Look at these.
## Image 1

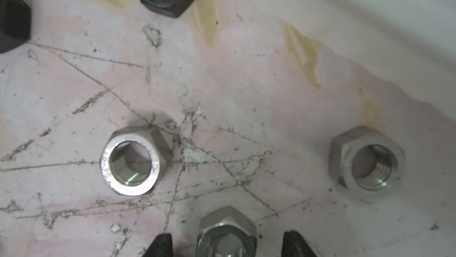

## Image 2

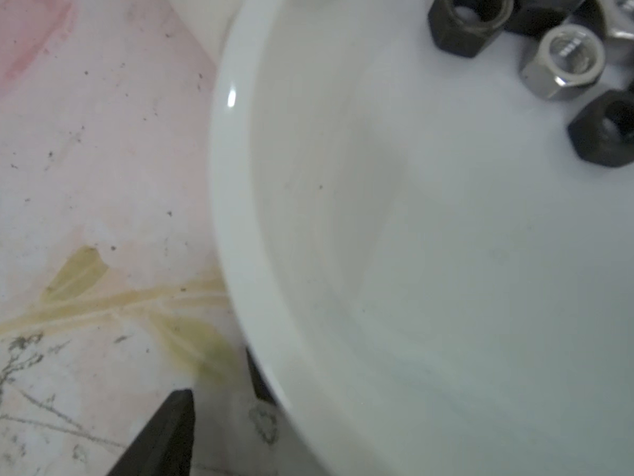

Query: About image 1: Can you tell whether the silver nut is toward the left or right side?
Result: Left.
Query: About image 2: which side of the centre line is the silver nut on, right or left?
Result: Right.
